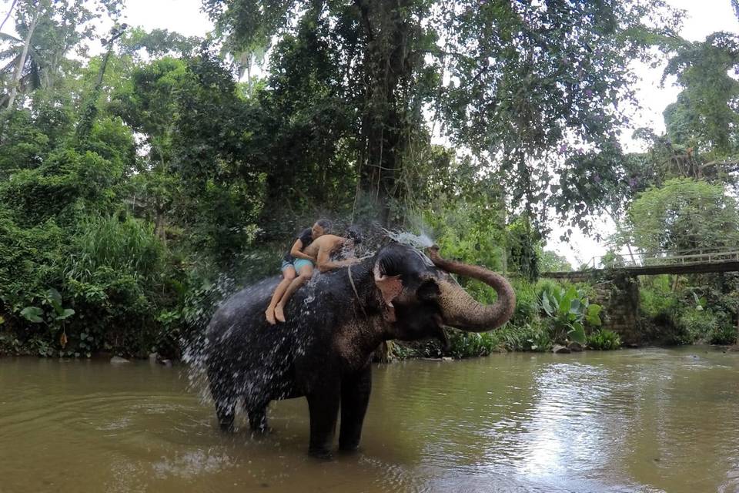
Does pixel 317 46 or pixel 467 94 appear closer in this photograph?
pixel 467 94

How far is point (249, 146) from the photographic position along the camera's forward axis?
1017 cm

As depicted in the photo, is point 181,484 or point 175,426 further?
point 175,426

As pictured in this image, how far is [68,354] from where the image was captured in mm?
9914

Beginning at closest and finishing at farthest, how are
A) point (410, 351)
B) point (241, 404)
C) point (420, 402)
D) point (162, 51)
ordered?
1. point (241, 404)
2. point (420, 402)
3. point (410, 351)
4. point (162, 51)

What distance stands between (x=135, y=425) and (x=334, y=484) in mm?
2256

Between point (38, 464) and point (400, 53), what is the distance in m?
8.32

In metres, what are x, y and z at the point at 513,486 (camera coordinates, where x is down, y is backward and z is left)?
(1.45, -3.47, -0.87)

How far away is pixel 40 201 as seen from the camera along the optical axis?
1138 cm

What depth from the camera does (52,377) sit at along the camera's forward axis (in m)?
7.45

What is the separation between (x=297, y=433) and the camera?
4.93 meters

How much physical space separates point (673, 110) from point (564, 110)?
26.3m

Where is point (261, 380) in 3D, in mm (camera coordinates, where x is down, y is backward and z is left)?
(990, -4266, 802)

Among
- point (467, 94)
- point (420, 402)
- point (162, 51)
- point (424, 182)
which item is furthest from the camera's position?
point (162, 51)

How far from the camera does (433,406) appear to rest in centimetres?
637

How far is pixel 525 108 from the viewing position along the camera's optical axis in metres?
7.32

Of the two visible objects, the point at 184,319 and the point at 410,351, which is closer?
the point at 184,319

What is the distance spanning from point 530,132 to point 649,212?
19.1m

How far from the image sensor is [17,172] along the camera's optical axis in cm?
1274

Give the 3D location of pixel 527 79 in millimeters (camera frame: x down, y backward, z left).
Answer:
(-2082, -7188, -1976)

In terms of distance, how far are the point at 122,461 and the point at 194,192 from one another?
23.7 ft

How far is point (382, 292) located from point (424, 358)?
336 inches

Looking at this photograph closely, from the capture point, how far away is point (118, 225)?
1093 centimetres
